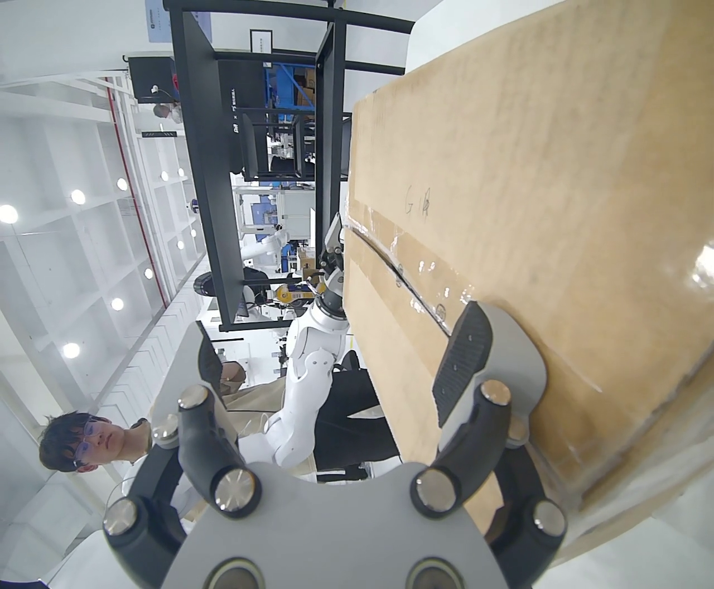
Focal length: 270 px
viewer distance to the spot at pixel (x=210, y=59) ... 26.5 inches
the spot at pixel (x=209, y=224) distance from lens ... 26.7 inches
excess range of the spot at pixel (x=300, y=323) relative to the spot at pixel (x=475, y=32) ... 6.5 inches
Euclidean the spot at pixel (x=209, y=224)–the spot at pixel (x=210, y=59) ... 17.9 inches
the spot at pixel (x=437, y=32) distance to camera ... 15.0 inches
